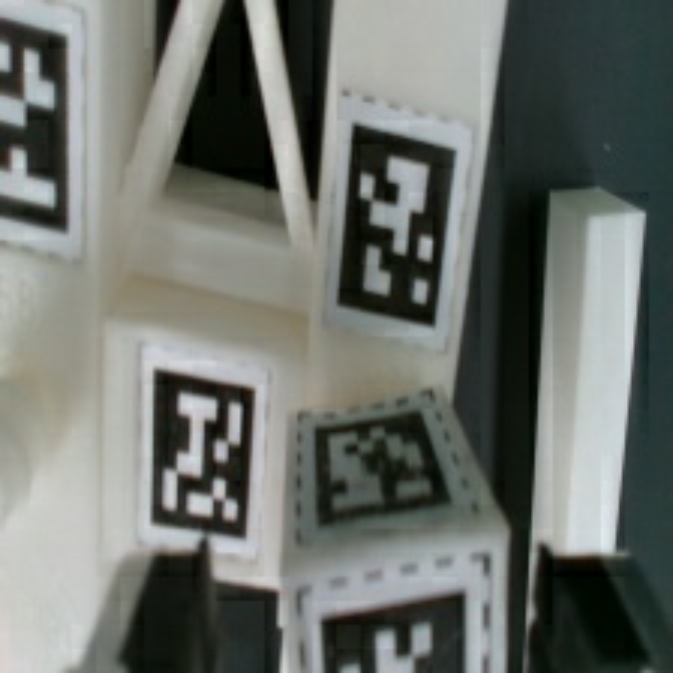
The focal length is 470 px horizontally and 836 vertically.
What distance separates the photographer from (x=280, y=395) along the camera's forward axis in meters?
0.103

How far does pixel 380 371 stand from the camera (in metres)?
0.101

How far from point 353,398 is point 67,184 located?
6.2cm

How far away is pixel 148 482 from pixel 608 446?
16.6 centimetres

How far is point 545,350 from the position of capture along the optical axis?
204mm

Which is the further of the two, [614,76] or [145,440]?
[614,76]

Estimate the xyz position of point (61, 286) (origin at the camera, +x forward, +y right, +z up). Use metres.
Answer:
(0.098, -0.057, 0.005)

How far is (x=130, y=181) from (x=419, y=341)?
6.4 cm

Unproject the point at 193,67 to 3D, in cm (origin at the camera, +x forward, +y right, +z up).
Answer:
(10.1, -3.1, 3.1)

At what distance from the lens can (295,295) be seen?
0.107m

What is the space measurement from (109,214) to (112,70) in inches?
0.65

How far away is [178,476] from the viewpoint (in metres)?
0.105

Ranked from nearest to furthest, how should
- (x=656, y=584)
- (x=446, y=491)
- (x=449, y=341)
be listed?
1. (x=446, y=491)
2. (x=449, y=341)
3. (x=656, y=584)

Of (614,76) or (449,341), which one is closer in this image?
(449,341)

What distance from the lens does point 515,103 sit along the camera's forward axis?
0.188 m

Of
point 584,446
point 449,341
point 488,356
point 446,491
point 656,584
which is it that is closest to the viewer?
point 446,491

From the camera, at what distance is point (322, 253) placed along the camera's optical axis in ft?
0.316

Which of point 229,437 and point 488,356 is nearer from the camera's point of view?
point 229,437

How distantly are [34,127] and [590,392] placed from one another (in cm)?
18.0

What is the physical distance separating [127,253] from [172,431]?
0.95 inches

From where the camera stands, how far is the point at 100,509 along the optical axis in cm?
10.6

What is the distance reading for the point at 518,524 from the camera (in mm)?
223

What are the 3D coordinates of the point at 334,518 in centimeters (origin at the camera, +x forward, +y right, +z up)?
(7.1, -0.1, -1.6)
